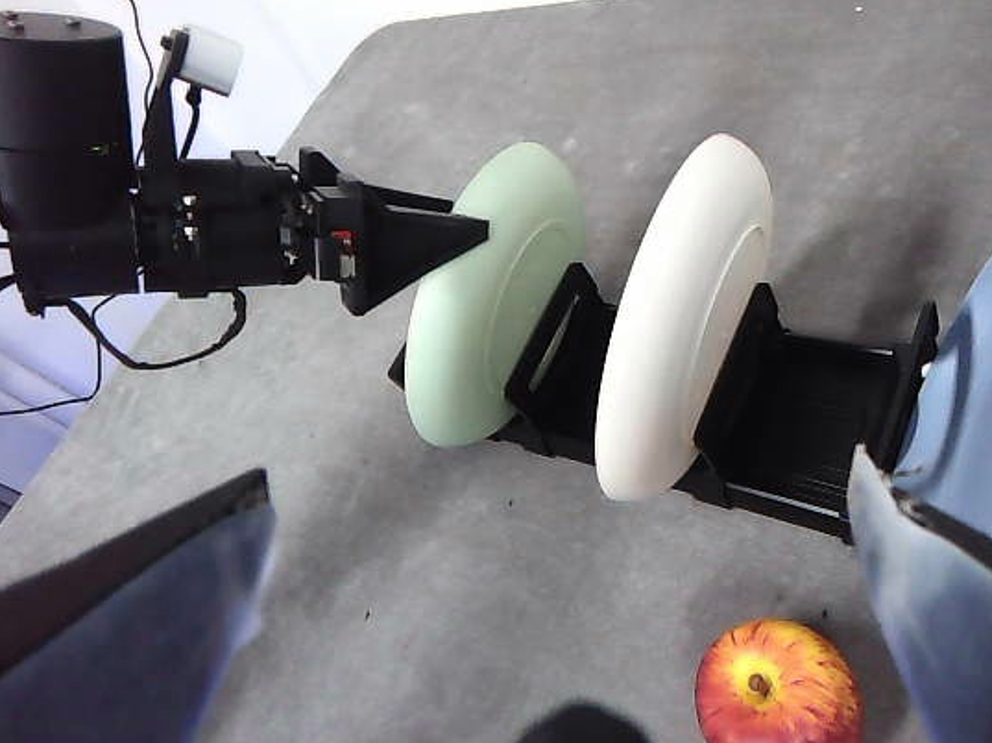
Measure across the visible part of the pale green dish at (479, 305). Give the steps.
True size ≈ 18.0 cm
Edge pixels: (427, 439), (551, 156)
Size in the image = √((551 - 427)² + (439 - 156)²) = 309 px
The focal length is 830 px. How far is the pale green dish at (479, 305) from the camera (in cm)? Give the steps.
Distance = focal length × true size / size in the image = 830 × 18.0 / 309 = 48.3 cm
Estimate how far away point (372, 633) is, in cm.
8.2
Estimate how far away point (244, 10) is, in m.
1.187
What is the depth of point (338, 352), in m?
0.737
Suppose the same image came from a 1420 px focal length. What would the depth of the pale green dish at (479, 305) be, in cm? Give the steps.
Distance = focal length × true size / size in the image = 1420 × 18.0 / 309 = 82.7 cm
